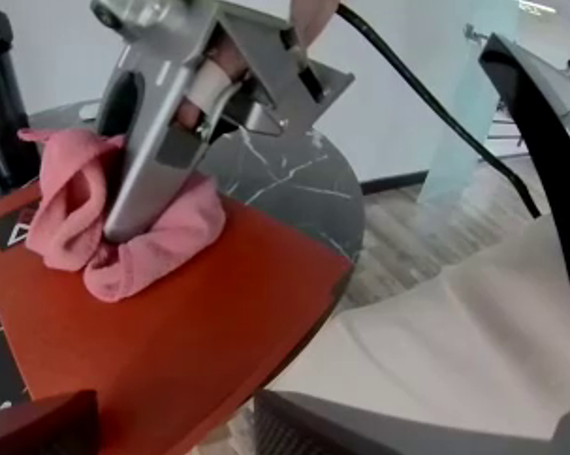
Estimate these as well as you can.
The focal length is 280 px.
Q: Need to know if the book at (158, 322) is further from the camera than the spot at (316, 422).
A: yes
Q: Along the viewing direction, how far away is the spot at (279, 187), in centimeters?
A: About 29.5 centimeters.
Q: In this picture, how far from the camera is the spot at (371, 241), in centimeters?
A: Close to 156.9 centimeters.
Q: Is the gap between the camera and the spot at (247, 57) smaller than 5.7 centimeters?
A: no
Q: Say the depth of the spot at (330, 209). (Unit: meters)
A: I'd estimate 0.280 meters.
